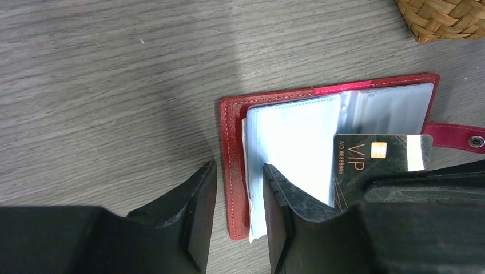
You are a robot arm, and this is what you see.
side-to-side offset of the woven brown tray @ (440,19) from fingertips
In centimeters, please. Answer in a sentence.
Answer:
In the left-right direction, the woven brown tray @ (440,19) is displaced from the claw by 10.5cm right.
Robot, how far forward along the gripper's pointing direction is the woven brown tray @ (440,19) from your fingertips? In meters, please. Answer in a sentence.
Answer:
Along the gripper's pointing direction, the woven brown tray @ (440,19) lies ahead of the fingertips by 0.045m.
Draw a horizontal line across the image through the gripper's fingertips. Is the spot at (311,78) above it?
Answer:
Yes.
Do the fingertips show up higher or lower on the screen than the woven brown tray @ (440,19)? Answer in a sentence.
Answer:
In the image, the fingertips appear lower than the woven brown tray @ (440,19).
